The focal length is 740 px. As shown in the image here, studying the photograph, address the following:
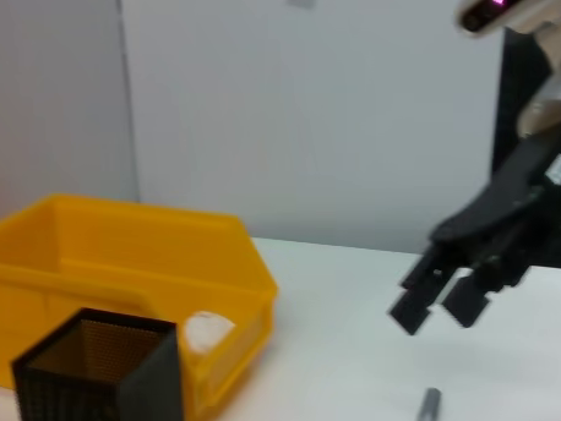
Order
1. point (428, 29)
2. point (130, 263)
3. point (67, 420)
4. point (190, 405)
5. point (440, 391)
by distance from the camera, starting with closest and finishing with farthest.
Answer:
point (67, 420) < point (190, 405) < point (440, 391) < point (130, 263) < point (428, 29)

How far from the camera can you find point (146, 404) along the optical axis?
0.43 m

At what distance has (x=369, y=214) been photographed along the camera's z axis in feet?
2.83

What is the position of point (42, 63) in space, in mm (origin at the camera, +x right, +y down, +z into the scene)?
(-222, -138, 694)

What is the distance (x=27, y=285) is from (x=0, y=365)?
94 millimetres

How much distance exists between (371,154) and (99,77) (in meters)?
0.31

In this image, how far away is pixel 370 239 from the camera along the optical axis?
0.87 metres

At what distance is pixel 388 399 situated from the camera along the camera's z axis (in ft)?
1.83

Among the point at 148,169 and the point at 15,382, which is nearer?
the point at 15,382

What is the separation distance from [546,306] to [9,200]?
19.33 inches

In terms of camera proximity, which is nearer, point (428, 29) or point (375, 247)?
point (428, 29)

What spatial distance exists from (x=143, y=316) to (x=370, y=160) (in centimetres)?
42.3

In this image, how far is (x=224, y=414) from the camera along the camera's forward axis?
0.55 metres

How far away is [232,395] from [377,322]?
0.17 meters

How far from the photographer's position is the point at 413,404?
55.3 centimetres

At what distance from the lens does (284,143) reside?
2.793 feet

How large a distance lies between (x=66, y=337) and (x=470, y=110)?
509 mm

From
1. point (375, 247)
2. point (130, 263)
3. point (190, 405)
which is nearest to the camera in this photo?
point (190, 405)

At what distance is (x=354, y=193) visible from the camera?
0.86 meters

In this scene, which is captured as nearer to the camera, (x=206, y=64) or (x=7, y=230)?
(x=7, y=230)

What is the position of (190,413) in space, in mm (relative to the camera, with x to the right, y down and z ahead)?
(-60, 136, 495)

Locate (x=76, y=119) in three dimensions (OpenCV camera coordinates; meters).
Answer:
(-0.208, -0.093, 0.757)

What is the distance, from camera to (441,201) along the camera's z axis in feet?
2.76
